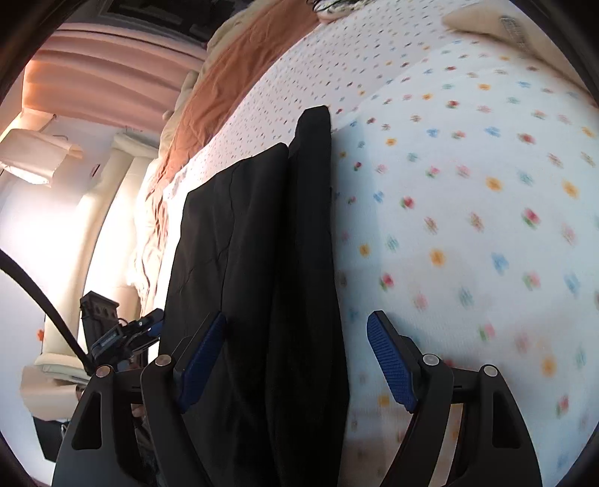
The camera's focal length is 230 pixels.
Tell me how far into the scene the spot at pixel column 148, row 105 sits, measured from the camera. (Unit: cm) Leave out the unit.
117.2

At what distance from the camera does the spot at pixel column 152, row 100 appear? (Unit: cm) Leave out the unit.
114.2

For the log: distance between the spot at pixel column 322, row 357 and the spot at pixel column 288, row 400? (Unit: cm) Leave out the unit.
3.0

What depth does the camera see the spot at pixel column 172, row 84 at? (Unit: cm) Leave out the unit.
106.6

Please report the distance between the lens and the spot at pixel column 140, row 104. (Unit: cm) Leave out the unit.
114.2

